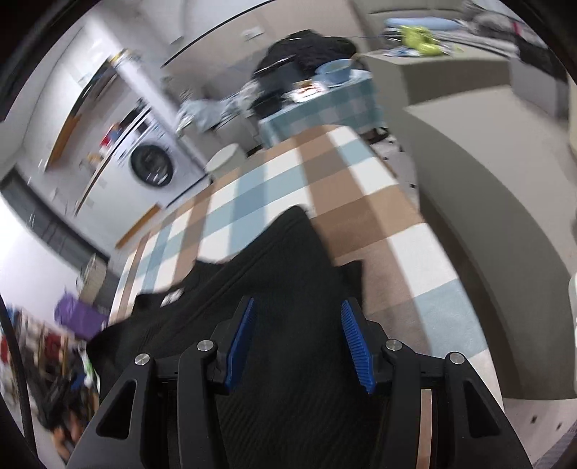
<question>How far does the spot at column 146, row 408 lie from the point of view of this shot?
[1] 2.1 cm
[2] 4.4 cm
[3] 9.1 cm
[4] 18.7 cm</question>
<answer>2</answer>
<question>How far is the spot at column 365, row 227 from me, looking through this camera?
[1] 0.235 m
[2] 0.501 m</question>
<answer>1</answer>
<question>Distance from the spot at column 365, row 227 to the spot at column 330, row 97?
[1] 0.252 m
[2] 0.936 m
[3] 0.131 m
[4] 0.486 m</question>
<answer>2</answer>
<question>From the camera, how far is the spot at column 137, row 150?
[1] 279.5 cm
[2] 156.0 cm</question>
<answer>2</answer>
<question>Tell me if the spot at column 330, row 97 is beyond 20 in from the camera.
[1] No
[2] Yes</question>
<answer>2</answer>
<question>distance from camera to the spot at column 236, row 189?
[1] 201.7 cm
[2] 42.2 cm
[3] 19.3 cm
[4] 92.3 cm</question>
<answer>2</answer>
